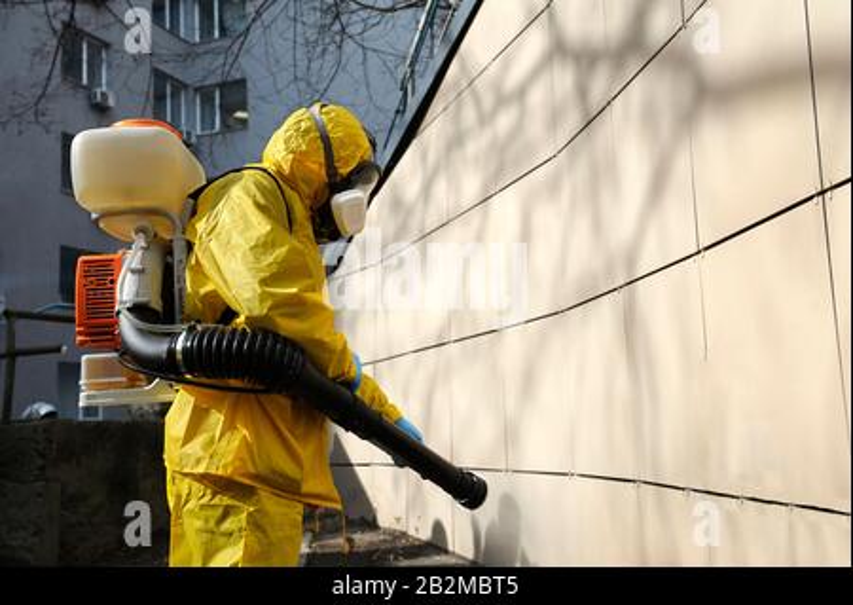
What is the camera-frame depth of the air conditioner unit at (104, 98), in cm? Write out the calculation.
Opposite edges: (89, 99), (115, 99)
Real size across the line of sight ≈ 32.5 cm
Size in the image = 115 − 89 = 26 px
Focal length ≈ 800 px
Depth = focal length × real size ÷ size in the image = 800 × 32.5 ÷ 26 = 1000.0 cm
